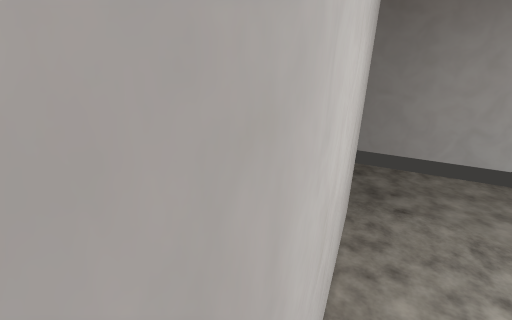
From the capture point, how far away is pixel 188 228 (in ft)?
0.65

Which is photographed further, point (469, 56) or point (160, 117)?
point (469, 56)

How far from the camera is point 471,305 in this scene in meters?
2.47

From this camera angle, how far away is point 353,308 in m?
2.42

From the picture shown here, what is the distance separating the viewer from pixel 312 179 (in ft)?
2.20

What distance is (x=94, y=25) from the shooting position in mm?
111

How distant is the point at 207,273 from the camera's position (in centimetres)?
23.7

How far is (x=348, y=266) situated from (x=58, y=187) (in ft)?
10.12

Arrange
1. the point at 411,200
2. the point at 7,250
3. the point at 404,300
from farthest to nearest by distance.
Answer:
the point at 411,200
the point at 404,300
the point at 7,250

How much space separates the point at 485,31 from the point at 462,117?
1.32 metres

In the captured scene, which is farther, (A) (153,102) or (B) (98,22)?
(A) (153,102)

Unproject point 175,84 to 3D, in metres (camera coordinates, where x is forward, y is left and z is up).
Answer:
(0.161, 0.043, 0.041)

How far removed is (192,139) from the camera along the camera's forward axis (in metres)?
0.19

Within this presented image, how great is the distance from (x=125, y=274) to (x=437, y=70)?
5824 mm

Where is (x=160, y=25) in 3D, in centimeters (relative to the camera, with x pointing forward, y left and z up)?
(14.3, 4.6, 6.5)

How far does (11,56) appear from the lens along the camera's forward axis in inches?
3.46

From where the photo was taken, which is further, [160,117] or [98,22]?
[160,117]

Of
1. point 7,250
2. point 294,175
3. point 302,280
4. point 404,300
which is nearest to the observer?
point 7,250

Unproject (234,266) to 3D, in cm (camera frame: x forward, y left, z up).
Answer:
(29.2, 2.1, -10.4)

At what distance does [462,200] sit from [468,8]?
9.410 ft

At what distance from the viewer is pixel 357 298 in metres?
2.51

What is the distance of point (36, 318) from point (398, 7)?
5.80 meters

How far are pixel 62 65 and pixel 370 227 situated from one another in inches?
146.59
